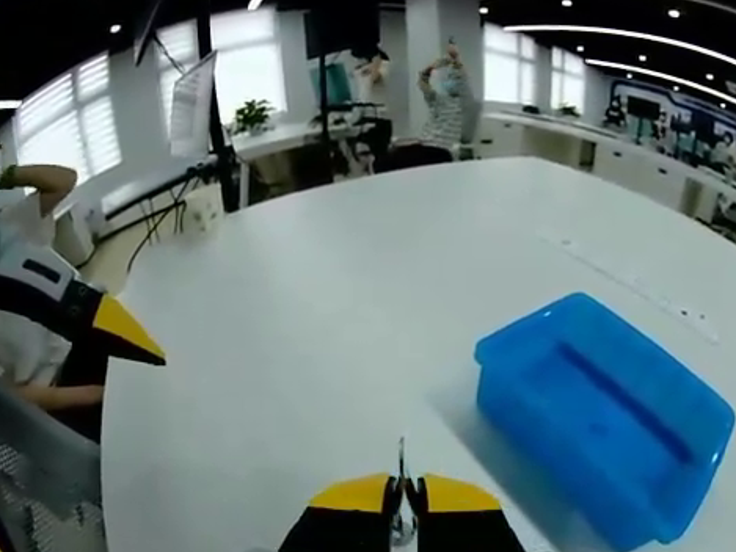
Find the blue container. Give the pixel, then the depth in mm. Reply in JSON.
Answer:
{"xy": [603, 416], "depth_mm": 180}

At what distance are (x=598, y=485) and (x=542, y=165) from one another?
0.946 m

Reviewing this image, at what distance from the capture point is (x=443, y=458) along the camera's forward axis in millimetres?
180

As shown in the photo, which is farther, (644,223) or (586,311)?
(644,223)

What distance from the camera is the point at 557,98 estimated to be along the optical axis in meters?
4.447

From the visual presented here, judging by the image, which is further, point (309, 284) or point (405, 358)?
point (309, 284)

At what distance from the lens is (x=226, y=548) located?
0.439ft

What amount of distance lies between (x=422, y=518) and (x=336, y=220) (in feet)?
1.608

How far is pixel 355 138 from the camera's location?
2.211 meters

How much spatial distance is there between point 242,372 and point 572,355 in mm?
279

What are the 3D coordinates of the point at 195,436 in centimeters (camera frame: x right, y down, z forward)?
(-13.4, 11.6, 20.6)

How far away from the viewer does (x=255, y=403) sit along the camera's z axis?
23.1 centimetres

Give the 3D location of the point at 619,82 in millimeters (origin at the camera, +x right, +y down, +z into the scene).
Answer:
(4198, -3630, 3845)

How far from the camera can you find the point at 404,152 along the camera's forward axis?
2061 millimetres

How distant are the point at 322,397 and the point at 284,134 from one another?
233.8 cm

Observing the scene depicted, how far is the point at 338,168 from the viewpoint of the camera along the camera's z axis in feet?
7.711

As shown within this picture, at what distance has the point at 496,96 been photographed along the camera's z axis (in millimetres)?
4243

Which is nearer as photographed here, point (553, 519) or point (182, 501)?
point (553, 519)
